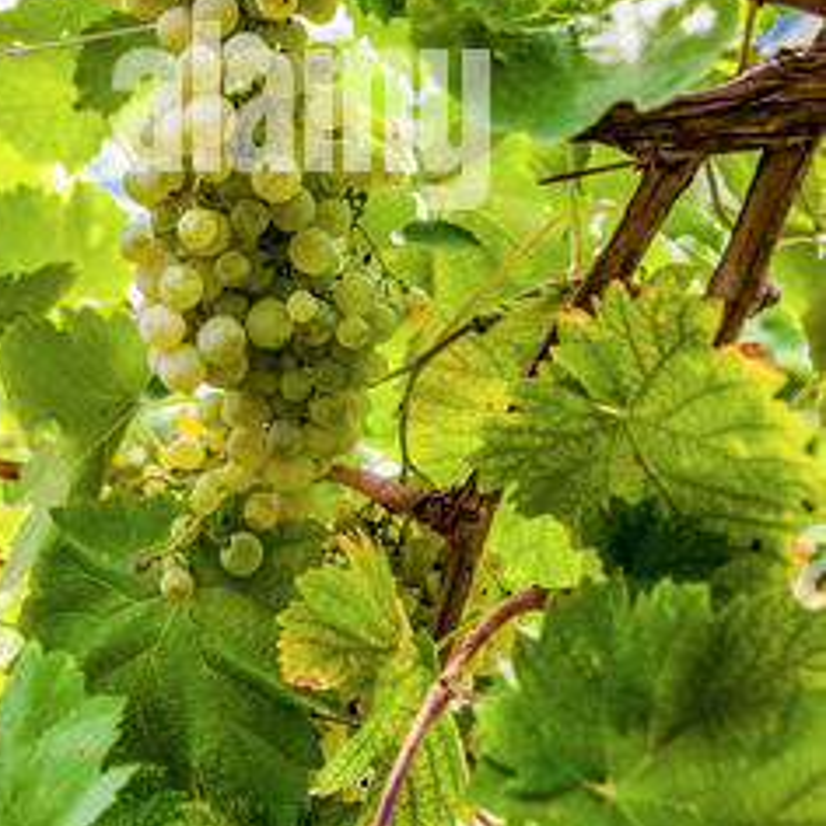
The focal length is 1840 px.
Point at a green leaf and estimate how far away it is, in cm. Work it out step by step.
Location: (183, 659)
Endpoints: (68, 509), (299, 810)
Size in pixels = sqrt((299 - 68)^2 + (810 - 509)^2) = 379 px
Physical size: about 11.3 cm
Distance = focal length * physical size / size in pixels = 1840 * 11.3 / 379 = 54.9 cm
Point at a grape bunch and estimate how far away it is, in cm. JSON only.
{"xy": [243, 71], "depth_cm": 50.0}
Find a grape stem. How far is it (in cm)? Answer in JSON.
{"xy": [425, 726], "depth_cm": 43.4}
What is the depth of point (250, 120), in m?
0.512
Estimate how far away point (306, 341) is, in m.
0.516
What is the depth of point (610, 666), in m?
0.413
